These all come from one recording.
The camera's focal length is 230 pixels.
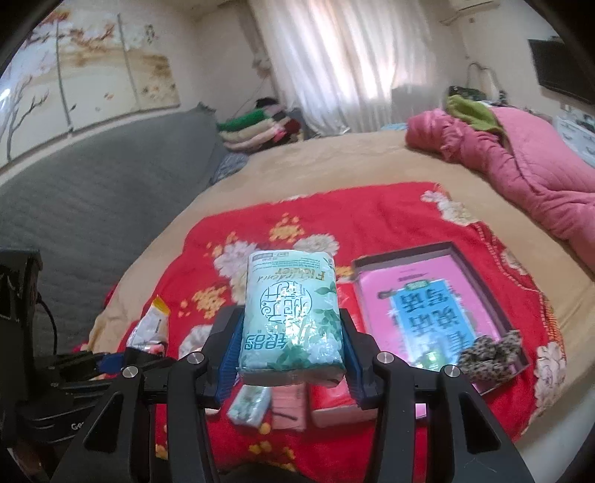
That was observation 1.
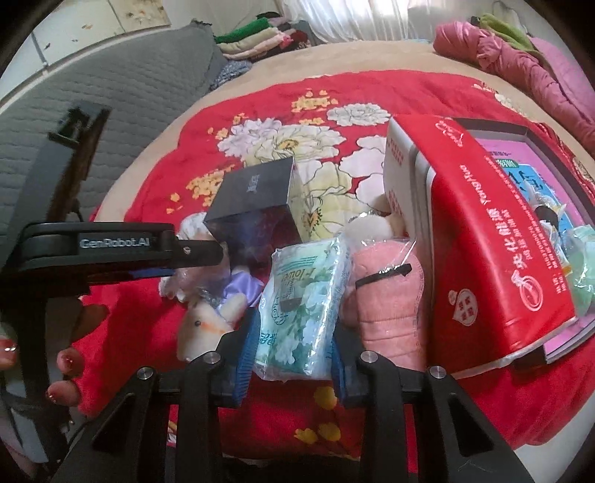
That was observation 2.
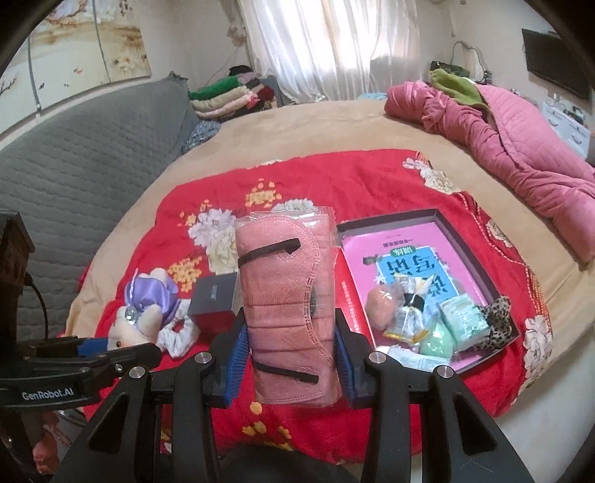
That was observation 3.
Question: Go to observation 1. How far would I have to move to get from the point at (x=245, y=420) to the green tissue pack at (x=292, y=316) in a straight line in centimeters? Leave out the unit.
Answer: 23

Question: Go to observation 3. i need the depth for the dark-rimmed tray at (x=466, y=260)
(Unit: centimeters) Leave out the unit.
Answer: 32

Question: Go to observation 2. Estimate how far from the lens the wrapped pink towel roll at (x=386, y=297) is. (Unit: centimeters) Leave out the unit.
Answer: 12

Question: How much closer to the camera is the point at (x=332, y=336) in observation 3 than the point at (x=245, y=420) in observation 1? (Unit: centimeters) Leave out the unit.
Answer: 13

